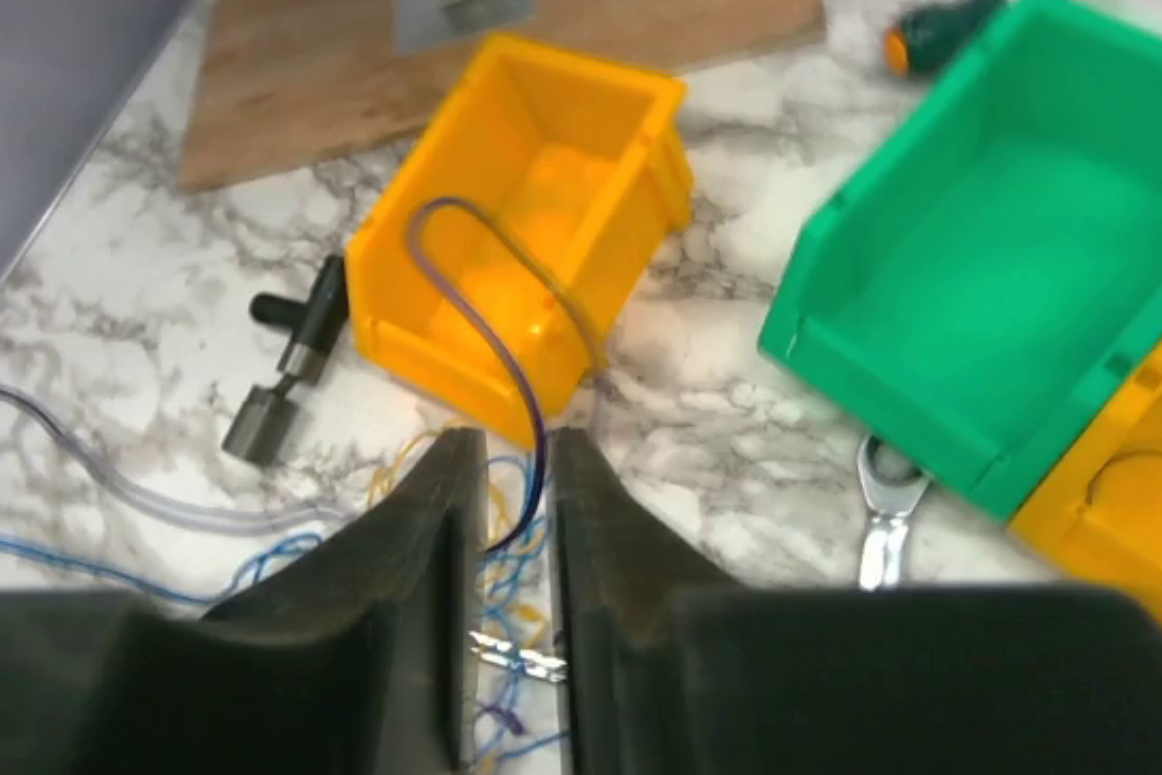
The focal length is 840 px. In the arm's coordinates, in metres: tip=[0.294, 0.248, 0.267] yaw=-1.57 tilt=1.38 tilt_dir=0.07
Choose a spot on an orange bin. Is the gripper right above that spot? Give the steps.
Orange bin: at (559, 141)
Going straight down, the gripper lands at: (743, 641)
Offset right in the picture ~ -0.068 m
Offset up in the picture ~ 0.274 m
Picture right, in the arm's axes = (cos(yaw), sin(yaw)) = (cos(-1.57), sin(-1.57)) = (0.001, -1.000)
Picture up, in the arm's axes = (-sin(yaw), cos(yaw)) = (1.000, 0.001)
Move = offset right * picture right + offset up * picture up = -0.068 * (0.001, -1.000) + 0.274 * (1.000, 0.001) = (0.274, 0.068) m
Goal = tip + move = (0.294, 0.248) + (0.274, 0.068) = (0.568, 0.316) m
Length of the move = sqrt(0.274**2 + 0.068**2) = 0.282 m
Lined up (within 0.02 m)? 0.282 >= 0.02, so no
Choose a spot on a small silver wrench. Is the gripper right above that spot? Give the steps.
Small silver wrench: at (891, 497)
Going straight down, the gripper lands at: (743, 641)
Offset right in the picture ~ 0.070 m
Offset up in the picture ~ 0.050 m
Picture right, in the arm's axes = (cos(yaw), sin(yaw)) = (cos(-1.57), sin(-1.57)) = (0.001, -1.000)
Picture up, in the arm's axes = (-sin(yaw), cos(yaw)) = (1.000, 0.001)
Move = offset right * picture right + offset up * picture up = 0.070 * (0.001, -1.000) + 0.050 * (1.000, 0.001) = (0.050, -0.070) m
Goal = tip + move = (0.294, 0.248) + (0.050, -0.070) = (0.344, 0.178) m
Length of the move = sqrt(0.050**2 + (-0.070)**2) = 0.086 m
Lined up (within 0.02 m)? 0.086 >= 0.02, so no
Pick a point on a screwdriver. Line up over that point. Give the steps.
Screwdriver: at (929, 35)
Going straight down, the gripper lands at: (743, 641)
Offset right in the picture ~ 0.129 m
Offset up in the picture ~ 0.264 m
Picture right, in the arm's axes = (cos(yaw), sin(yaw)) = (cos(-1.57), sin(-1.57)) = (0.001, -1.000)
Picture up, in the arm's axes = (-sin(yaw), cos(yaw)) = (1.000, 0.001)
Move = offset right * picture right + offset up * picture up = 0.129 * (0.001, -1.000) + 0.264 * (1.000, 0.001) = (0.264, -0.129) m
Goal = tip + move = (0.294, 0.248) + (0.264, -0.129) = (0.558, 0.119) m
Length of the move = sqrt(0.264**2 + (-0.129)**2) = 0.294 m
Lined up to begin with (within 0.02 m)? 0.294 >= 0.02, so no
